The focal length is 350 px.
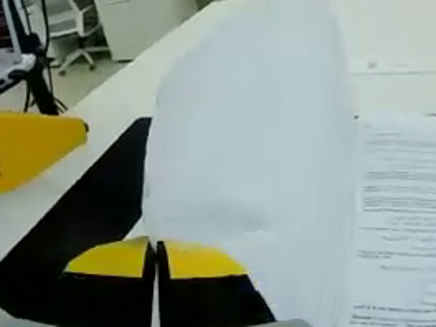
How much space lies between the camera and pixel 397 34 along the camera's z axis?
546mm

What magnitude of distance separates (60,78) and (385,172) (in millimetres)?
3171

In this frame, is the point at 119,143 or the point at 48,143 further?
the point at 119,143

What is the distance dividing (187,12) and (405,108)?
2594 mm

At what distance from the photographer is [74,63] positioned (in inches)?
125.07

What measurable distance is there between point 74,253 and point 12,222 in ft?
0.349

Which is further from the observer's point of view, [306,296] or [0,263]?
[0,263]

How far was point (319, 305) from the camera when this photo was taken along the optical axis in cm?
20.8

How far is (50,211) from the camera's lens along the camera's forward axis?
34.2 centimetres

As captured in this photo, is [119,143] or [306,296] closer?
[306,296]

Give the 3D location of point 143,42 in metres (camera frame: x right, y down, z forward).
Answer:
(-0.591, -0.969, 2.622)

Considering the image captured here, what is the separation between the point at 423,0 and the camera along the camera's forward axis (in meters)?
0.676

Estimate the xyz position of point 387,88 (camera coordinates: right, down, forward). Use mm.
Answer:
(226, -86, 414)

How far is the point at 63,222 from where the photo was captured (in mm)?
328

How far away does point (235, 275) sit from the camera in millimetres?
96

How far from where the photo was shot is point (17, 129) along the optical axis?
10.8cm

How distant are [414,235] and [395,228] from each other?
0.016 metres
